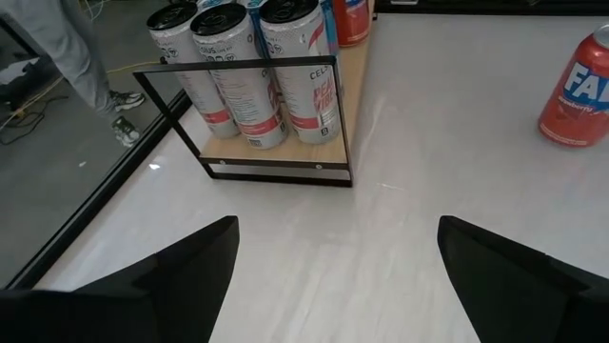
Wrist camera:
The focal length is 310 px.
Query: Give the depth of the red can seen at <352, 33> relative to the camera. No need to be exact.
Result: It's 18 in away.
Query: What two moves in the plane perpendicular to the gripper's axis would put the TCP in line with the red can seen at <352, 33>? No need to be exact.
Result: Go 2 in to the right and 4 in up.
